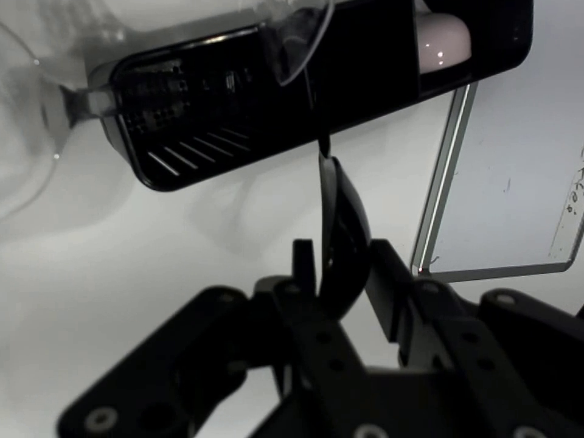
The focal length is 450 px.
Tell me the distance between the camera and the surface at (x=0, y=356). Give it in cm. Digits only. 30.4
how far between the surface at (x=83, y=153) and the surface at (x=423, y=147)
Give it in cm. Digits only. 30.7
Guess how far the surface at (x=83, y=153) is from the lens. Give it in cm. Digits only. 29.2
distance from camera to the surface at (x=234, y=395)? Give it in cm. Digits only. 42.4
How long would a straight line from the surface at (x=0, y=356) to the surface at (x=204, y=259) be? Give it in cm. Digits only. 16.2
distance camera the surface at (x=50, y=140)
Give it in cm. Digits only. 13.1
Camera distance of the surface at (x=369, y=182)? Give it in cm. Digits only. 42.4
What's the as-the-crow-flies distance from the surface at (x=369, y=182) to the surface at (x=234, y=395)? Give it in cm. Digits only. 24.0
